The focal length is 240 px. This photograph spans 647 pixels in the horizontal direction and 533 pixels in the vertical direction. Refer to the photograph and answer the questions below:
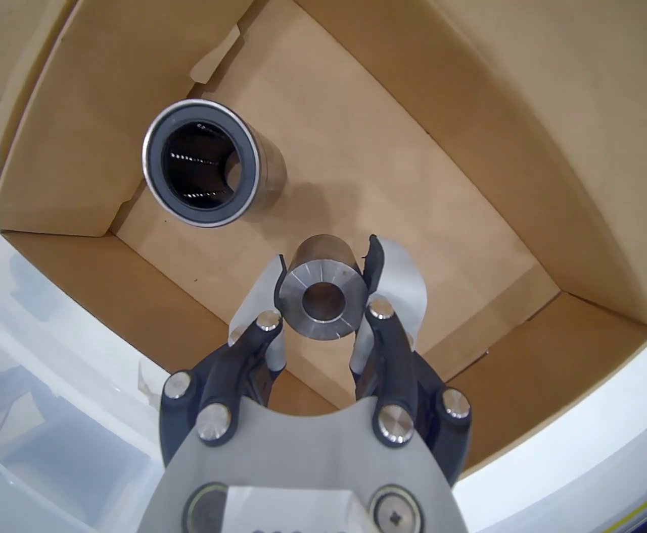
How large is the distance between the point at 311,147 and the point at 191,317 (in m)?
0.149

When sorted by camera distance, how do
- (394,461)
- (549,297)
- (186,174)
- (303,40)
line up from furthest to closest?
(549,297) → (303,40) → (186,174) → (394,461)

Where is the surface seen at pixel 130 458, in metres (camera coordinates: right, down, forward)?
(-0.225, 0.249, 0.277)

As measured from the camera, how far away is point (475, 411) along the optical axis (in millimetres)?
167

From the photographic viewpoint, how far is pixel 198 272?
18.8 centimetres

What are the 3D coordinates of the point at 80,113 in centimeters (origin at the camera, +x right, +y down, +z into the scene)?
(-11.9, -7.3, 11.5)

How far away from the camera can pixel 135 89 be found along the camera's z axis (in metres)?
0.124

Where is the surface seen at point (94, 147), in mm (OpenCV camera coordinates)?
(-124, -62, 130)

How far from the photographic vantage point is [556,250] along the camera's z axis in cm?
14.0

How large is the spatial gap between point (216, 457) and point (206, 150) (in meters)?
0.132

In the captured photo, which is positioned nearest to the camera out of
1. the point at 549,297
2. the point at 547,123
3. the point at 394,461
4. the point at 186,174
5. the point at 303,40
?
the point at 394,461

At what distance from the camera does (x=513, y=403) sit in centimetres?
15.0

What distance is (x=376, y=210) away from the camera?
0.546 feet

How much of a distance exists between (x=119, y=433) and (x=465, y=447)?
36.5cm

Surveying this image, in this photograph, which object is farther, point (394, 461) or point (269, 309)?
point (269, 309)

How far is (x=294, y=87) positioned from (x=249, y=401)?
6.58 inches

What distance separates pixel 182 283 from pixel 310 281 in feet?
0.455

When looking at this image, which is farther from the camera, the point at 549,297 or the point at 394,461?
the point at 549,297

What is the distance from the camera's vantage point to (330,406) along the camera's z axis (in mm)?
212

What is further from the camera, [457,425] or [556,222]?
[556,222]

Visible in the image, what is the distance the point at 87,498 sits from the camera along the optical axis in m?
0.315

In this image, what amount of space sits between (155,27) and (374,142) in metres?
0.130

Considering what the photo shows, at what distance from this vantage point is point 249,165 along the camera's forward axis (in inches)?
3.92
